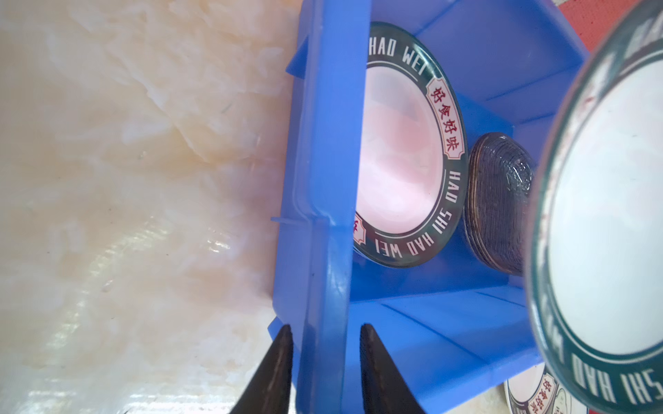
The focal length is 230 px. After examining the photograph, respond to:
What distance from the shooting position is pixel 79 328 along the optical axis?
0.117 metres

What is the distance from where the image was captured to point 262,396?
0.060m

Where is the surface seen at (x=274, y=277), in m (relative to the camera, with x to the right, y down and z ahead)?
(-0.038, 0.050, 0.165)

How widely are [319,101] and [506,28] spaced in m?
0.201

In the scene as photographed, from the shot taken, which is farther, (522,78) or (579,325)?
(522,78)

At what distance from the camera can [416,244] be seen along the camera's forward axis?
7.90 inches

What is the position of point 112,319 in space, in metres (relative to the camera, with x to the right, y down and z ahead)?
(-0.114, 0.058, 0.123)

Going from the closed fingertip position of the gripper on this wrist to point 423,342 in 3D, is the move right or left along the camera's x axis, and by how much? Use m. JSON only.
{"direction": "right", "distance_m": 0.059}

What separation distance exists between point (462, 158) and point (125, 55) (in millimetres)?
276

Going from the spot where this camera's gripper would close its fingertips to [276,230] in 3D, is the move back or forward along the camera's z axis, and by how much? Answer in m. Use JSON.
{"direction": "forward", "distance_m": 0.074}

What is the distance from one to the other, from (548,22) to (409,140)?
123 millimetres

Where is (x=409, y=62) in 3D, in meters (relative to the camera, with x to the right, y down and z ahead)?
(0.073, -0.115, 0.204)

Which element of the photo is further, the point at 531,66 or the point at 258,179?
the point at 531,66

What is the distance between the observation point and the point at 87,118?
0.120 metres

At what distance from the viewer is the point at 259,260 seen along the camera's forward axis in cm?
16.1

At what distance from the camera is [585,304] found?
0.368 ft

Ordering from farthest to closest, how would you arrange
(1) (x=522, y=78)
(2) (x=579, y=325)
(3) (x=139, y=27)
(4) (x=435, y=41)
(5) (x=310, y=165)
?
(1) (x=522, y=78), (4) (x=435, y=41), (3) (x=139, y=27), (2) (x=579, y=325), (5) (x=310, y=165)

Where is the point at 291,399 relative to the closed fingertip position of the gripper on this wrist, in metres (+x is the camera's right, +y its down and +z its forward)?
(-0.023, 0.075, 0.064)

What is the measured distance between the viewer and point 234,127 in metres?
0.155

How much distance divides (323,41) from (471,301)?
0.248 m

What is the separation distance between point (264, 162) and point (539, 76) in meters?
0.282

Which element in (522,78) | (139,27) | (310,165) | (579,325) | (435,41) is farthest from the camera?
(522,78)

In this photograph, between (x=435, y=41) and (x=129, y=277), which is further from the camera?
(x=435, y=41)

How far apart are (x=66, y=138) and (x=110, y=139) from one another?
0.054 ft

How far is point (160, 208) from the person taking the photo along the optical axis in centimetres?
13.4

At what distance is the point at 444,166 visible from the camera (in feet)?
0.766

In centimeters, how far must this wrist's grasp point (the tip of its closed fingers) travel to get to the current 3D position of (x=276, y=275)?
7.5
